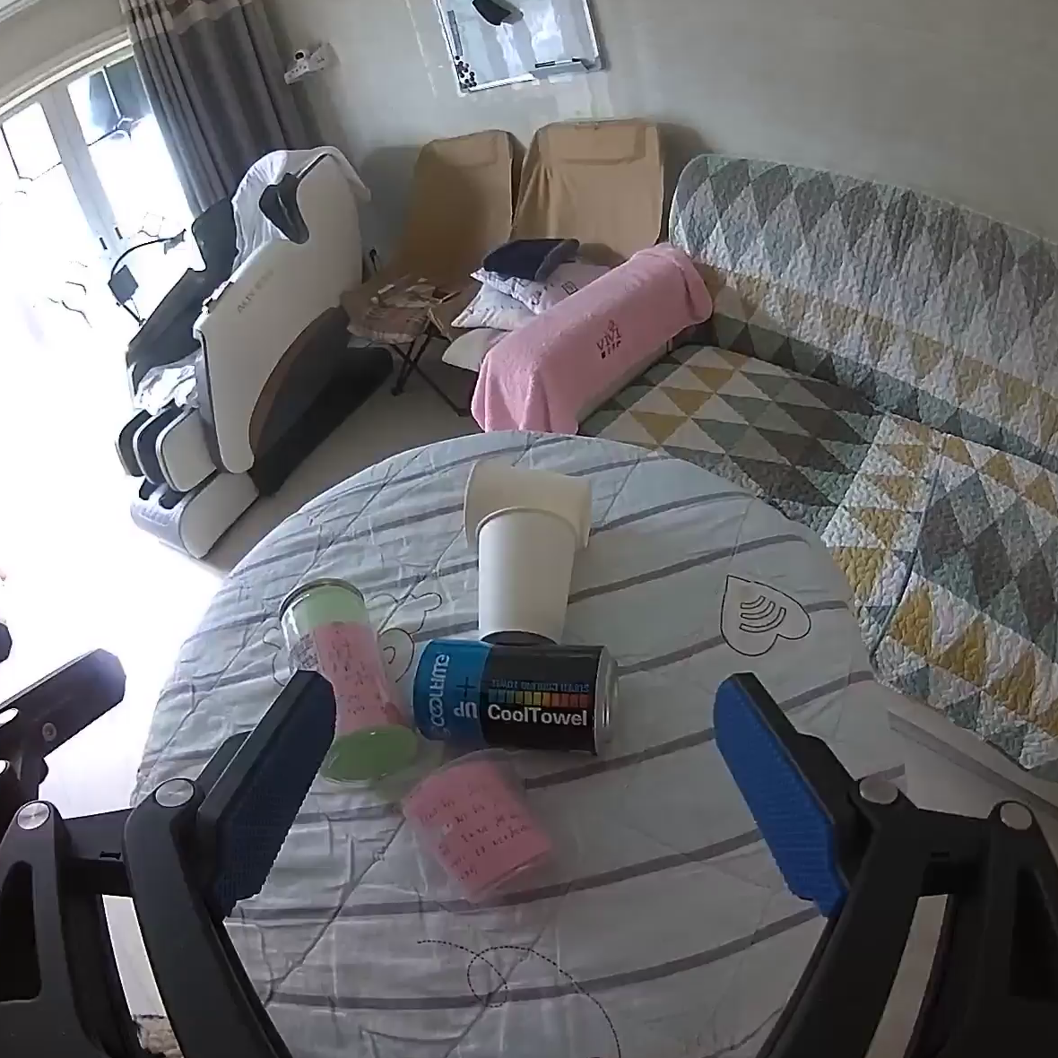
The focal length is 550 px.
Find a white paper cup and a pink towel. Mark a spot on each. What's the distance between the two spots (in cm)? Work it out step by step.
White paper cup: at (524, 545), depth: about 35.9 cm
Pink towel: at (568, 359), depth: about 97.2 cm
Offset in the image plane: about 33.7 cm
Depth offset = 97.2 - 35.9 = 61.3 cm
Distance = sqrt(offset in the image plane^2 + depth offset^2) = sqrt(33.7^2 + 61.3^2) = 70.0 cm
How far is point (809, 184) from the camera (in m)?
0.909
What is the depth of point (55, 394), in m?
1.840
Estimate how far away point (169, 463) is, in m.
1.452
